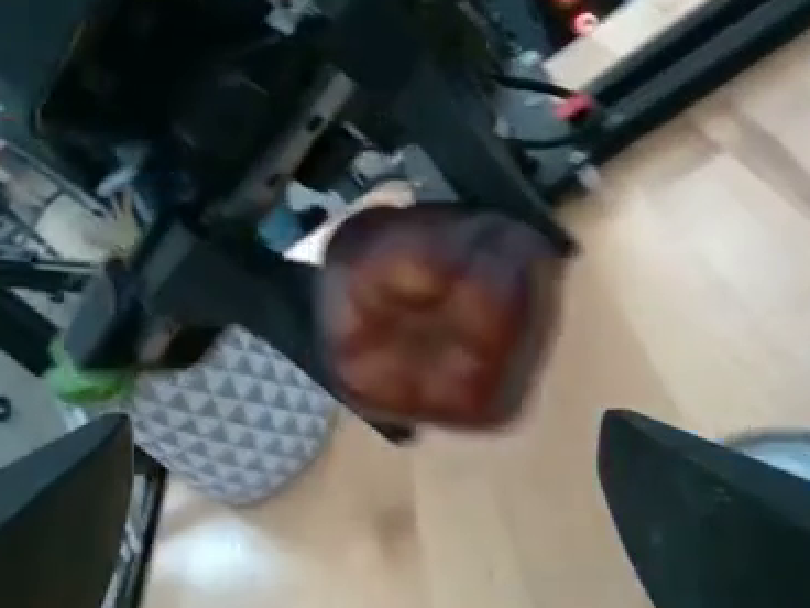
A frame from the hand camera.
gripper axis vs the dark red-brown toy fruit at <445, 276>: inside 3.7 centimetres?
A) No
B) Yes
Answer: B)
